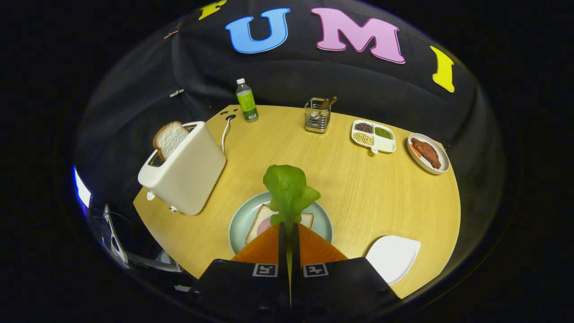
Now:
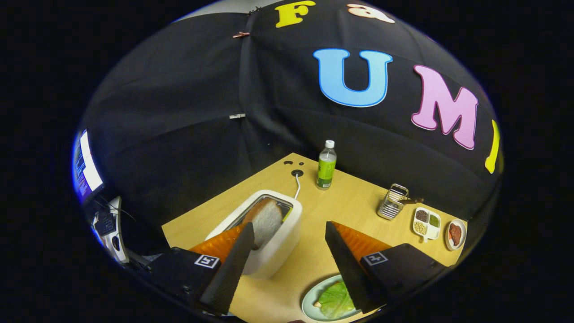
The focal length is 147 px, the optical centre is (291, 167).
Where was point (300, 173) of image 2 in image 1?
[233, 116]
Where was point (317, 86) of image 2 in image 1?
[231, 47]
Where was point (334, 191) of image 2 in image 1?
[262, 121]
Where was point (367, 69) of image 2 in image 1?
[268, 23]
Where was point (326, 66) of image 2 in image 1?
[235, 32]
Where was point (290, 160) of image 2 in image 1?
[226, 110]
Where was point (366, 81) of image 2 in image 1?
[268, 31]
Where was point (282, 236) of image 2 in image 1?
[186, 143]
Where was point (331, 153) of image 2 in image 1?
[245, 87]
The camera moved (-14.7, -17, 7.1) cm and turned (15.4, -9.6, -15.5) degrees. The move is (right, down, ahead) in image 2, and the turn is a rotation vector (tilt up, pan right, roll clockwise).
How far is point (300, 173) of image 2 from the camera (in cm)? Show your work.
Same point in image 1: (233, 116)
Lens distortion: too large to triangulate
Depth ≈ 67.3 cm
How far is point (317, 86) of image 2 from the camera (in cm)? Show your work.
Same point in image 1: (231, 47)
Lens distortion: too large to triangulate
Depth ≈ 55.8 cm
